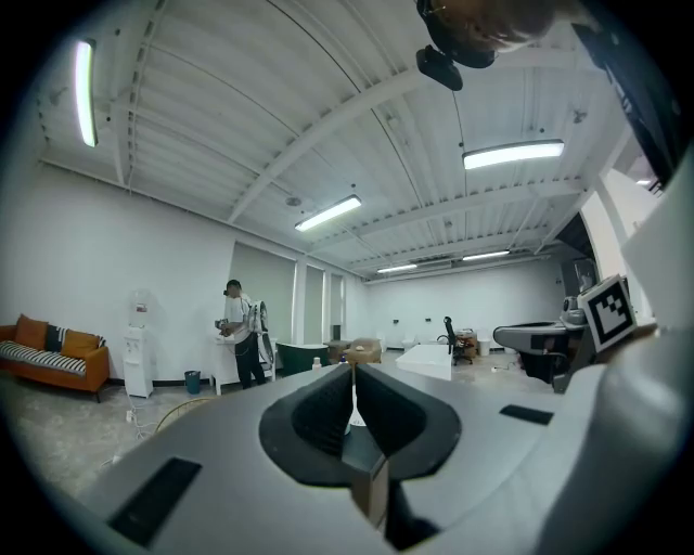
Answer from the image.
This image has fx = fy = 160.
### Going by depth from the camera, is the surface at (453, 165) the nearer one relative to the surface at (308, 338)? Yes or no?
Yes

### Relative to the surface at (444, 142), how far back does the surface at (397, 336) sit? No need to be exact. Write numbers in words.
Three hundred sixty-two centimetres

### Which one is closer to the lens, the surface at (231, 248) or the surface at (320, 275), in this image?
The surface at (231, 248)

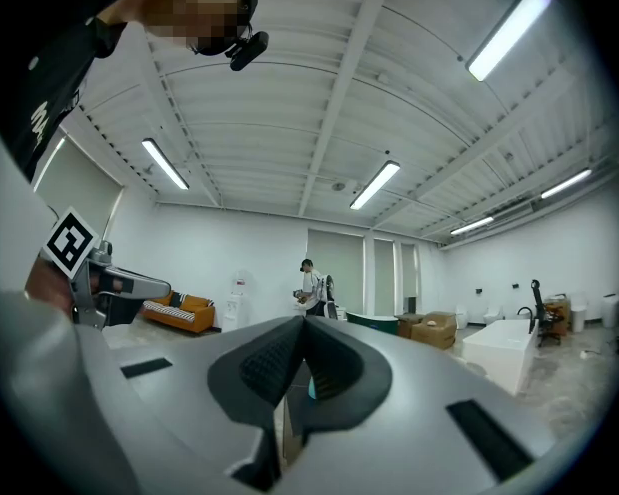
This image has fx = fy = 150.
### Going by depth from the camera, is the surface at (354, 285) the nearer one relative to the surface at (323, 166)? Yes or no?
No

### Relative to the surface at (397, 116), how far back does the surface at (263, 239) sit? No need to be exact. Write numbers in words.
Two hundred four centimetres

